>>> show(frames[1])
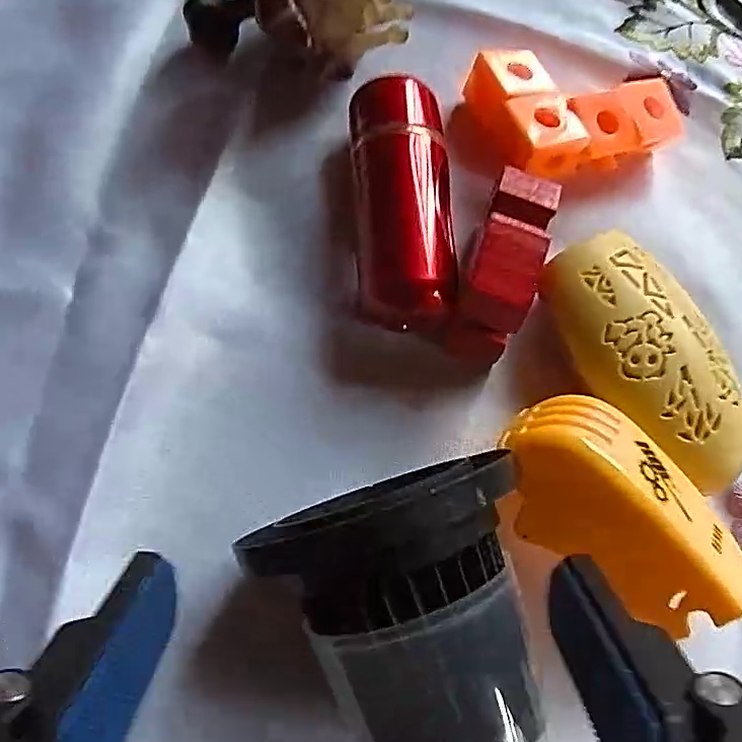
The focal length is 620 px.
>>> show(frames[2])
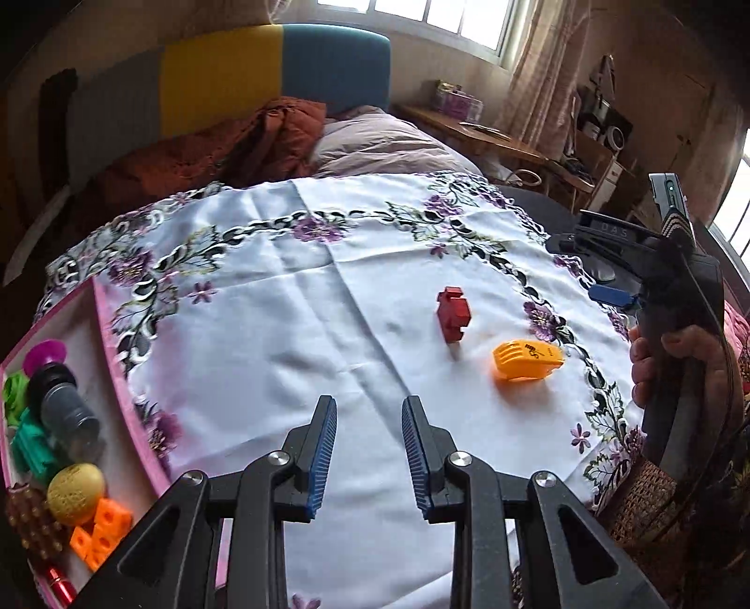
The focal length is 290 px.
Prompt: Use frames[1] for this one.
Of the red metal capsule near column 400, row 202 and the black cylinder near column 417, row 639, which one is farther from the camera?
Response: The red metal capsule.

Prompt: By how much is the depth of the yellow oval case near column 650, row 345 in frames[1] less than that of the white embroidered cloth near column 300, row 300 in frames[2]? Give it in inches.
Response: 4.5 inches.

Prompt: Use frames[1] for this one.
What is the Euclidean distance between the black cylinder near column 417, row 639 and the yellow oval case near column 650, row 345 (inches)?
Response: 3.4 inches.

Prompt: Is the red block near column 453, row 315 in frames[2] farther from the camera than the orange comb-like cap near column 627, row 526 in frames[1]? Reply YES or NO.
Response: YES.

